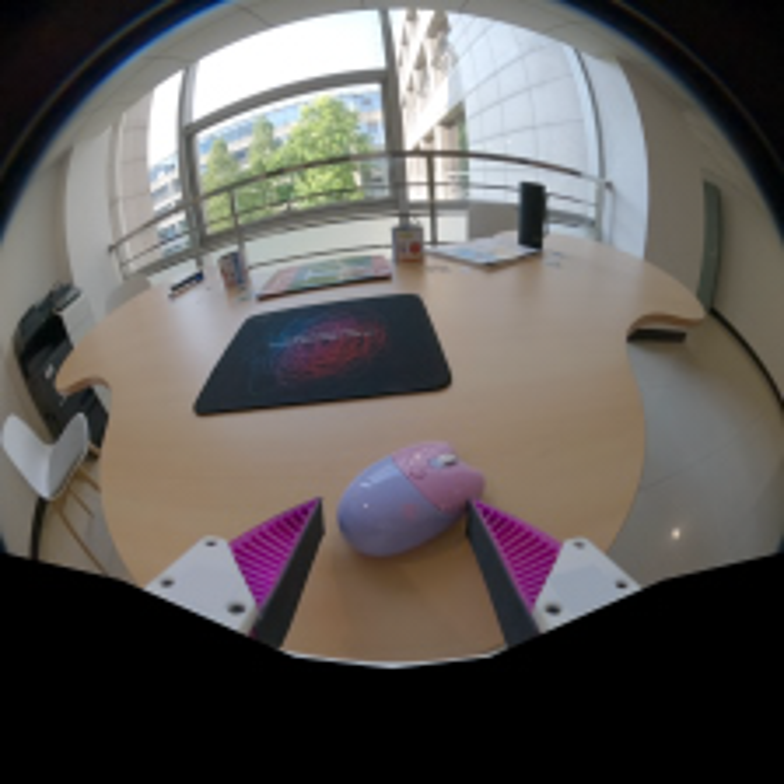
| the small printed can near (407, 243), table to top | 8 centimetres |
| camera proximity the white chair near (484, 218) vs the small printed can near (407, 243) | The small printed can |
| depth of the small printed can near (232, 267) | 64 centimetres |
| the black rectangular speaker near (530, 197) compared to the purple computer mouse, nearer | The purple computer mouse |
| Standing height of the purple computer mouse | 4 centimetres |
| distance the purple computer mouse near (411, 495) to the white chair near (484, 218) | 163 centimetres |
